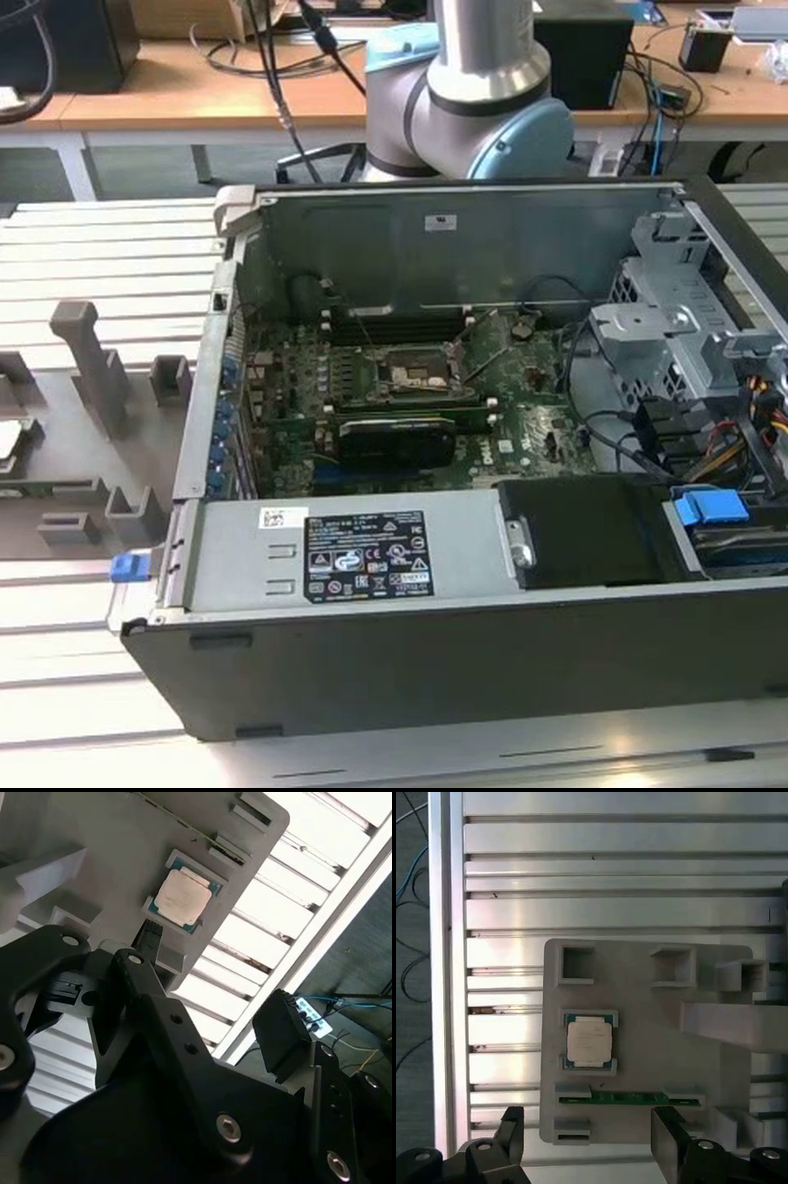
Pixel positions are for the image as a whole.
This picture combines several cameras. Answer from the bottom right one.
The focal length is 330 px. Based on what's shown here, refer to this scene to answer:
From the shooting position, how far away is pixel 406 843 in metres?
1.11

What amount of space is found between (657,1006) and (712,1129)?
5.29 inches

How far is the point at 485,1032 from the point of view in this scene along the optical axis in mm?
325

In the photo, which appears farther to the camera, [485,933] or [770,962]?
[770,962]

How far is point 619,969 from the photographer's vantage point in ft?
1.09

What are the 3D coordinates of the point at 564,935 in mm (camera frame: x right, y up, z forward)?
(-29, 54, 335)

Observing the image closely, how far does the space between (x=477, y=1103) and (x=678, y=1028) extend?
0.727 feet

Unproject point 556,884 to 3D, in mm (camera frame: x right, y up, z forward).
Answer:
(-37, 107, 335)

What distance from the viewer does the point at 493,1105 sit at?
1.068 feet

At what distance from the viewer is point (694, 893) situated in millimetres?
351

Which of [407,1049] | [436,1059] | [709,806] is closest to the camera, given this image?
[436,1059]

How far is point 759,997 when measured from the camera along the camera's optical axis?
0.35m

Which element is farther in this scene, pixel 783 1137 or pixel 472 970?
pixel 783 1137

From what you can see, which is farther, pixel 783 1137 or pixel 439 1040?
pixel 783 1137

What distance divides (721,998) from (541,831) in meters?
0.26

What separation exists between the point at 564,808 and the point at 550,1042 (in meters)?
0.24

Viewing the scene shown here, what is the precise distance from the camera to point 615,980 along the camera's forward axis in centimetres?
33.2

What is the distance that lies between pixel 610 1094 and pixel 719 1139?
0.11 meters

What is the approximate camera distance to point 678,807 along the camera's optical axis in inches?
13.78

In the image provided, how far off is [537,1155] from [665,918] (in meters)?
0.28

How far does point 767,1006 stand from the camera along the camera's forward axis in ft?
0.67

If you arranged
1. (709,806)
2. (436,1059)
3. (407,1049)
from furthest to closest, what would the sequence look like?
(407,1049)
(709,806)
(436,1059)

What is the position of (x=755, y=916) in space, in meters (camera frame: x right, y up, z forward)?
(0.172, 0.076, 0.356)
